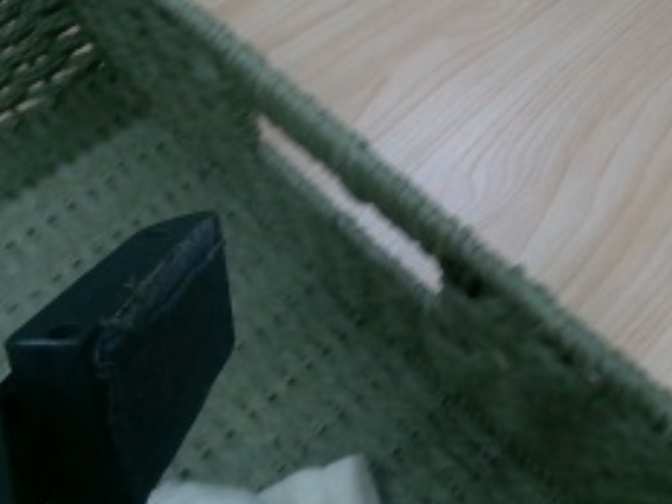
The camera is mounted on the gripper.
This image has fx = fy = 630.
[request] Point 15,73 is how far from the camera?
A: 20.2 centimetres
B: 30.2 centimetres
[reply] B
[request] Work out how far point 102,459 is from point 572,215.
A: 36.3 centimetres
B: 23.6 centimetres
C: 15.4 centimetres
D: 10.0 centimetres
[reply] B
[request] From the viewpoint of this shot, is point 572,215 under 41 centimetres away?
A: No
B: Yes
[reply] B
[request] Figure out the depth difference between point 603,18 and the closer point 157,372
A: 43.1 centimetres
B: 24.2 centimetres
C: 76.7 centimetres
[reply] B
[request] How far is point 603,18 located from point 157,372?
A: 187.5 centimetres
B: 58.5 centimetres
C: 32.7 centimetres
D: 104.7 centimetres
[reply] C
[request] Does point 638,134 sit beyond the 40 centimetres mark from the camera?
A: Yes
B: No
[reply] B
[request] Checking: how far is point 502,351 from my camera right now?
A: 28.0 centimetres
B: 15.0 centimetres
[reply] B
